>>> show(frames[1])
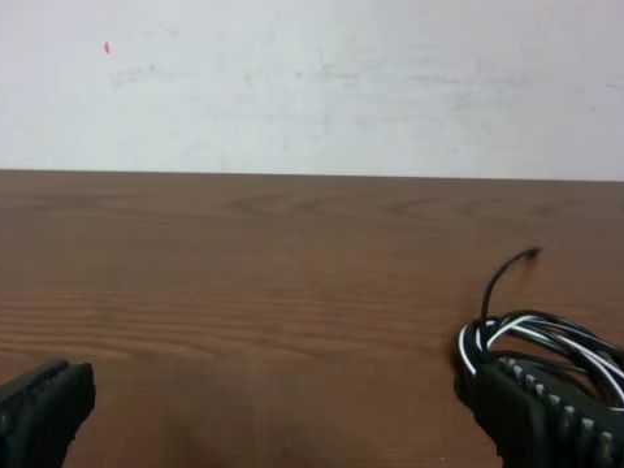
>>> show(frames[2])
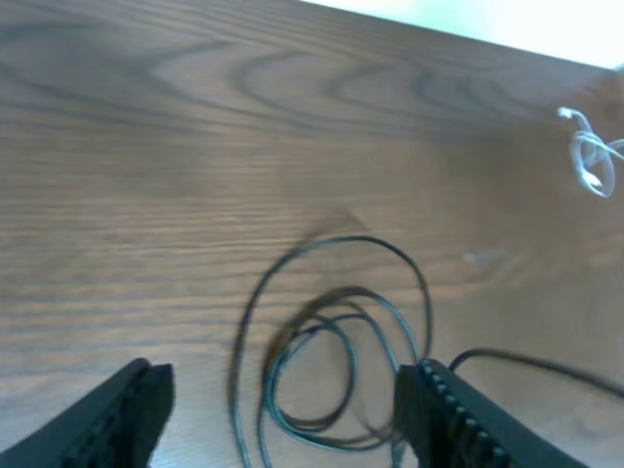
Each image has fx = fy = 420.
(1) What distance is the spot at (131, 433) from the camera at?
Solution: 8.2 centimetres.
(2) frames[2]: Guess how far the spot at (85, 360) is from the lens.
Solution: 28.4 centimetres.
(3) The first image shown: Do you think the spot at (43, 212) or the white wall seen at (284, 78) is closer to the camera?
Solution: The spot at (43, 212).
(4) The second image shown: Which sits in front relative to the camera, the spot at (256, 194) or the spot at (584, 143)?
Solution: The spot at (256, 194).
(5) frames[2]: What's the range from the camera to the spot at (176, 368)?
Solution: 31.5 centimetres.
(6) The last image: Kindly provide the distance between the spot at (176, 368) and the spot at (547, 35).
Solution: 70.0 centimetres.
